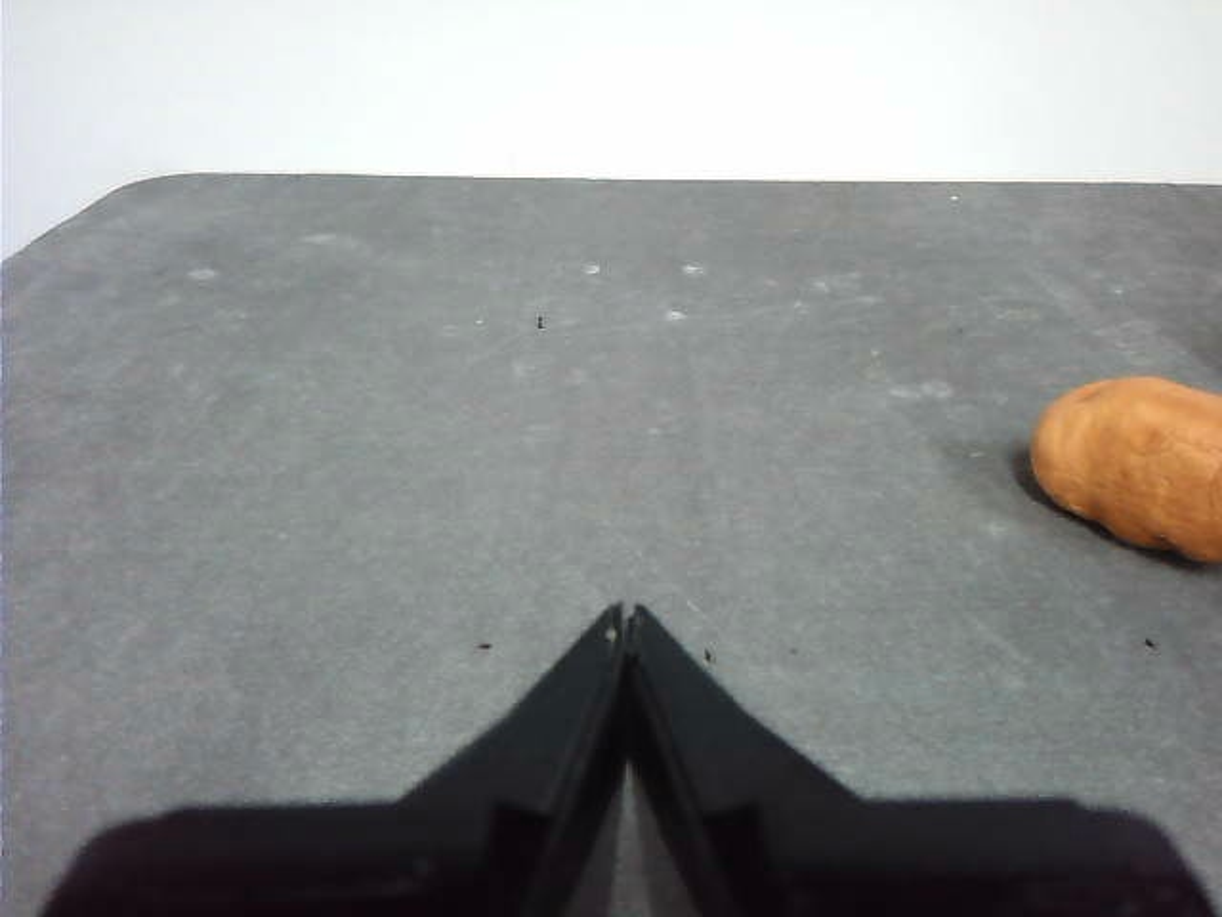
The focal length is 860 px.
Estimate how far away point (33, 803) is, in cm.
22.8
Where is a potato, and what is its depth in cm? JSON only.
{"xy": [1133, 467], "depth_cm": 30.7}
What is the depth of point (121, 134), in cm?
69.5
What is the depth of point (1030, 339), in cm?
47.4
